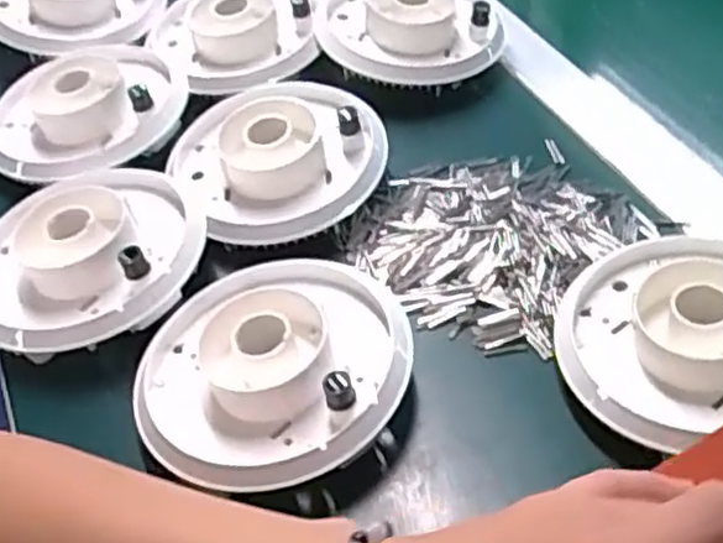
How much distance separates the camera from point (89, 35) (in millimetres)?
588

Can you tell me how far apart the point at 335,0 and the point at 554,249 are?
25.8cm

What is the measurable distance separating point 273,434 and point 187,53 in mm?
311

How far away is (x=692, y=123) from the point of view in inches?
63.81

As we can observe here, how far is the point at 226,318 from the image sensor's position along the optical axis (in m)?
0.392

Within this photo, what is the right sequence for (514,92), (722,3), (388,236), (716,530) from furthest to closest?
(722,3) > (514,92) > (388,236) > (716,530)

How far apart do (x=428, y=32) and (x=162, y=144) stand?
186 mm

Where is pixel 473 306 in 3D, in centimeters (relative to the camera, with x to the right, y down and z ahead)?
(5.7, 1.8, 41.7)

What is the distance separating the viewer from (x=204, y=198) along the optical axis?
0.476m

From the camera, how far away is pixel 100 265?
1.371 feet

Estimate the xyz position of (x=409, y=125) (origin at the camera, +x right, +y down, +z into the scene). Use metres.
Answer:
(0.032, -0.095, 0.547)

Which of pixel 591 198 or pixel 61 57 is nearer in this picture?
pixel 591 198

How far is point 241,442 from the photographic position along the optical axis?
0.362 m

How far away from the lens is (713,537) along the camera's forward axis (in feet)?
0.649

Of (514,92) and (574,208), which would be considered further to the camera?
(514,92)

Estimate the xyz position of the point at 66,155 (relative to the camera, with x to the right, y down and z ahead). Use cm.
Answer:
(-17.4, -6.8, 50.7)

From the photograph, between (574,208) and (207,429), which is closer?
(207,429)

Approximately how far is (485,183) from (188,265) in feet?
0.570

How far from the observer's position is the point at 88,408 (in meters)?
0.416

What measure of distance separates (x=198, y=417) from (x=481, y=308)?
146mm

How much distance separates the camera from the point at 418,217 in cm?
46.3

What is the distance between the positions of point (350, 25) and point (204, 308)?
0.812ft

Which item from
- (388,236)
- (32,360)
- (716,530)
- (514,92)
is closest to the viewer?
(716,530)
